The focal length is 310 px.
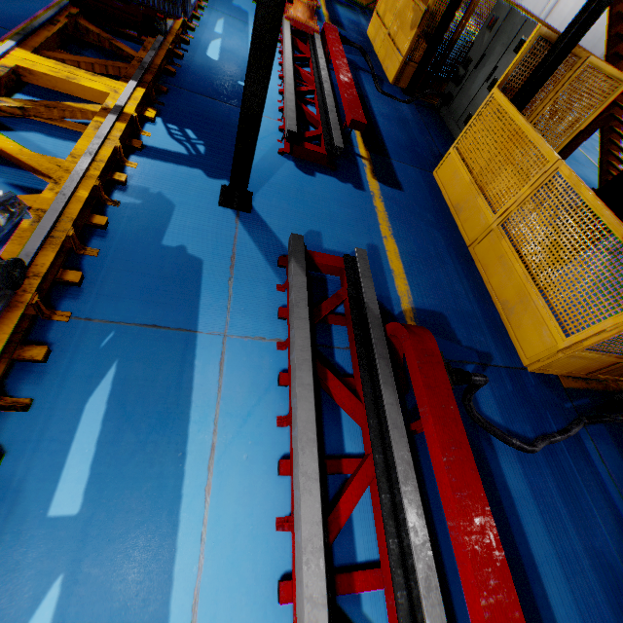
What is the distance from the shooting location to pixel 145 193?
3.21 m

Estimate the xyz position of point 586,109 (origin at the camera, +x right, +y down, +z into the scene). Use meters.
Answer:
(4.77, -3.50, 5.40)

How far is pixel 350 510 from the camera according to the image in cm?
206

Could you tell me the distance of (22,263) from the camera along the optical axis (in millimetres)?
2031

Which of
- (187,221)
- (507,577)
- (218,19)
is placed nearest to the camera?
(507,577)

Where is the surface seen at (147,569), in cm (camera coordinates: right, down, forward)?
(-90, 142, 171)

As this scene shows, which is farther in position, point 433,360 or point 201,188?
point 201,188

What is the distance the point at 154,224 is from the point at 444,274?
3.55 meters

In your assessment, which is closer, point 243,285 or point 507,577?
point 507,577

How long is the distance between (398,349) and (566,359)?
214 cm

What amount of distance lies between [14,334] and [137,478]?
4.10 ft

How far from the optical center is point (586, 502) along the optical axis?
9.66 ft

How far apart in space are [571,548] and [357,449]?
6.73ft

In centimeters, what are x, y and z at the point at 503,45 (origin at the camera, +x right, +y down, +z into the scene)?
(396, -548, 641)

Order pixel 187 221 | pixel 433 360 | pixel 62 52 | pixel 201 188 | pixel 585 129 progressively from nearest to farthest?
1. pixel 433 360
2. pixel 187 221
3. pixel 201 188
4. pixel 62 52
5. pixel 585 129

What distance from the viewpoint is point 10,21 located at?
13.2 ft

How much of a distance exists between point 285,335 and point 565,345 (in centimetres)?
299

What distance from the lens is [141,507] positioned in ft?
6.05

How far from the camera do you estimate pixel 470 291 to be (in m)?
4.20

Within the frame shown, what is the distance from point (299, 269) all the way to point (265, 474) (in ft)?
5.45

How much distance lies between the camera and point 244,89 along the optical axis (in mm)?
2631

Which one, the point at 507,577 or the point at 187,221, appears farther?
the point at 187,221

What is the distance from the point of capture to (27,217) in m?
1.82
